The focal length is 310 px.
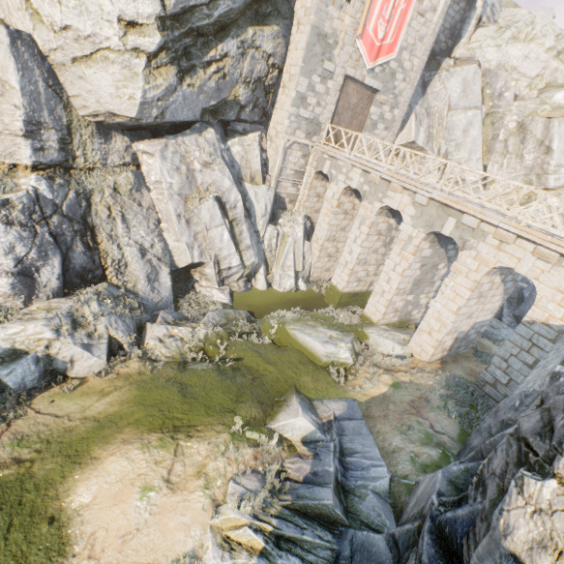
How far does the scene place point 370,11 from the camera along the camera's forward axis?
16.3m

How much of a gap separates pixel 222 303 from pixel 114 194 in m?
7.12

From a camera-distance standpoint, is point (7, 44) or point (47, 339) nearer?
point (47, 339)

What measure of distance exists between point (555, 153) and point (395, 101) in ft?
42.1

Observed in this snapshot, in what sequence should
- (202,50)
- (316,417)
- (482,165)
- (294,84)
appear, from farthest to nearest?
(482,165)
(294,84)
(202,50)
(316,417)

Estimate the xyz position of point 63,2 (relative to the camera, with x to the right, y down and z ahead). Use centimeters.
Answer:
(-821, -1051, 1171)

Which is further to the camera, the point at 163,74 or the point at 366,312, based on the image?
the point at 366,312

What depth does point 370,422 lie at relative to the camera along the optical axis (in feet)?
33.6

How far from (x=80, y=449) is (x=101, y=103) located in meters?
13.1

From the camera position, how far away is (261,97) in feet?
58.1

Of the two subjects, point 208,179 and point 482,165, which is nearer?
point 208,179

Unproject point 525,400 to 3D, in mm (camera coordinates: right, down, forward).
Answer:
(6245, 3021, 7777)

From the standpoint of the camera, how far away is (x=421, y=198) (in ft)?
43.4

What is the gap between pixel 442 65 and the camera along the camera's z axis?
75.4 ft

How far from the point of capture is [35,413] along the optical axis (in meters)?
9.44

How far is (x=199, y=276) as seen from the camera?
16844 millimetres

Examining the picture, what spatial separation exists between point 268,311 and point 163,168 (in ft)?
29.0

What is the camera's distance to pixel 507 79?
23781 mm

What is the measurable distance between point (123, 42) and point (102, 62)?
1289 millimetres

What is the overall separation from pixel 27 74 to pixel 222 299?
39.1 feet

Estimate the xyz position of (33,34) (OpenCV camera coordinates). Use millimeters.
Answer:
(-9727, -9709, 12275)

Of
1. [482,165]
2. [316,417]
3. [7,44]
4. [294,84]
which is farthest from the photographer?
[482,165]

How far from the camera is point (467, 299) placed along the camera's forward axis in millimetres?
12054
